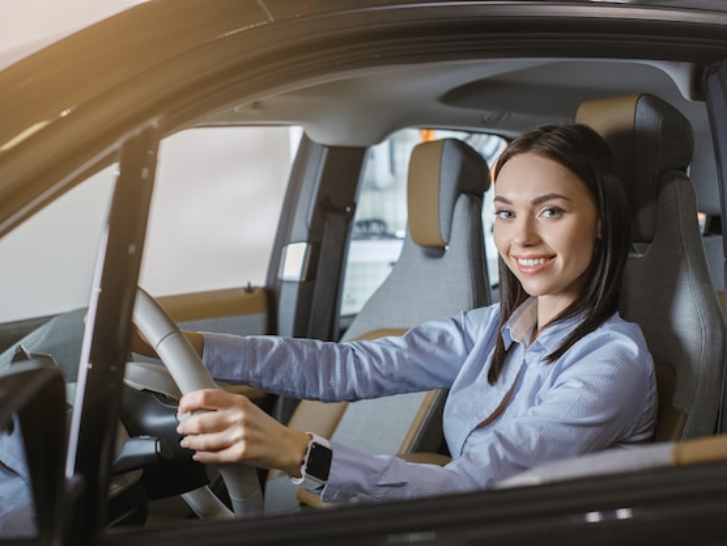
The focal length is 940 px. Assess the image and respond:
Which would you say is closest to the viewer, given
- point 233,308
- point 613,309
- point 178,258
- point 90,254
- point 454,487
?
point 90,254

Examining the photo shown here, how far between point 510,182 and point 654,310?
1.19 feet

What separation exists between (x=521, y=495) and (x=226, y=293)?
7.36 feet

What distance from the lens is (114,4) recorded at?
123 centimetres

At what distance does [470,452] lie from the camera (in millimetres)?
1418

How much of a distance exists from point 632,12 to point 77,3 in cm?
154

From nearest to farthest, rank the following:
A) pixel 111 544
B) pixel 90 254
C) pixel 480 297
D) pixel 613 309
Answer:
pixel 111 544, pixel 90 254, pixel 613 309, pixel 480 297

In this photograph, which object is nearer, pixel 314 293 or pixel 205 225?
pixel 314 293

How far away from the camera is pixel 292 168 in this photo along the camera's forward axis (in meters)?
3.29

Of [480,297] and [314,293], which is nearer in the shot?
[480,297]

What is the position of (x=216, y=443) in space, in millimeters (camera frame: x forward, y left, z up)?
(1226, 191, -220)

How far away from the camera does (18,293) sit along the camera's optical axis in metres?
1.37

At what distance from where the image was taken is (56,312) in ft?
4.35

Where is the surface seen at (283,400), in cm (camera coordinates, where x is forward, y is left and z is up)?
(280, 24, -38)

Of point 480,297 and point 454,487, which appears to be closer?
point 454,487

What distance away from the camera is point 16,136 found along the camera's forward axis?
94 cm

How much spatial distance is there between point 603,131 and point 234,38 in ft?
3.04

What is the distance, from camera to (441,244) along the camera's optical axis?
2609 mm

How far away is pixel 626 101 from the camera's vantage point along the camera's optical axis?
176 centimetres

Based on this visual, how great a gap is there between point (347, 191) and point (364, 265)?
1743 mm

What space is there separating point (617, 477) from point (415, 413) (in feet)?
4.98

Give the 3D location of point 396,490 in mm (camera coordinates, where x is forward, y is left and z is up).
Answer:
(1351, -48, -311)

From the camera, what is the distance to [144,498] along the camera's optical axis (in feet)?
4.21
